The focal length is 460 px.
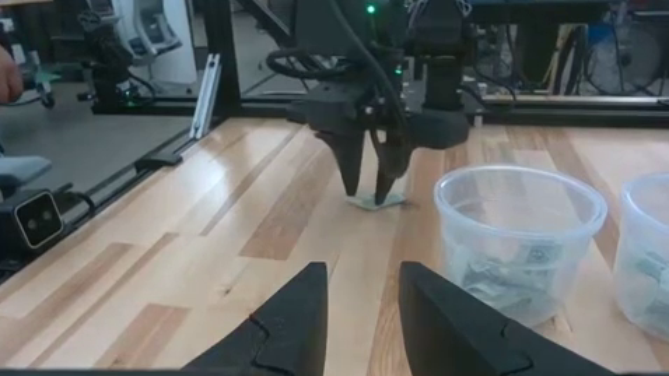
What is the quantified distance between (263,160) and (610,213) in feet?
1.325

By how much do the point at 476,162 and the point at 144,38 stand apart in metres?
3.358

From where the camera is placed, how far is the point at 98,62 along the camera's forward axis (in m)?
0.794

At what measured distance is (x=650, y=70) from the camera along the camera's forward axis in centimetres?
359.2

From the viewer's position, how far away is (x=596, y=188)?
0.502 m

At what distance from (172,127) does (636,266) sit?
68.2 centimetres

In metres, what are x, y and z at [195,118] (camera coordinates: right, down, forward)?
(-0.217, -0.109, 0.706)

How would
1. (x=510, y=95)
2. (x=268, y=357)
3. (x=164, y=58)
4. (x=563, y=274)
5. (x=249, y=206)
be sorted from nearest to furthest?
(x=268, y=357)
(x=563, y=274)
(x=249, y=206)
(x=510, y=95)
(x=164, y=58)

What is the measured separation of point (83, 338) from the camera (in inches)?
12.37

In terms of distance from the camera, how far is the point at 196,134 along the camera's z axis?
2.274ft

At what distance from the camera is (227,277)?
376mm

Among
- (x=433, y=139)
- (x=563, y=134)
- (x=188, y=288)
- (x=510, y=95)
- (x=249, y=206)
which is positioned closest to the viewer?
(x=188, y=288)

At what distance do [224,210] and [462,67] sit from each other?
410 millimetres

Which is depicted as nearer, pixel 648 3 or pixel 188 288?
pixel 188 288

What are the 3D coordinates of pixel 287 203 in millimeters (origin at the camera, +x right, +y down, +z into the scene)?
(-51, 17, 496)

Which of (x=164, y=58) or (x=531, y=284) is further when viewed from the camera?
(x=164, y=58)

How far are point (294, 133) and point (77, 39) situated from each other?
390 millimetres

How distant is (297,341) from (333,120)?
1.129 feet

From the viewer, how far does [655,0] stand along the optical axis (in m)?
3.563

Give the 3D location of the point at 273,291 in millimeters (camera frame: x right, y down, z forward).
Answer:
(-49, 82, 359)

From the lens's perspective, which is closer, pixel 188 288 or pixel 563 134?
pixel 188 288

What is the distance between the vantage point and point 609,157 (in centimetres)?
58.0

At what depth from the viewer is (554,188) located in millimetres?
331
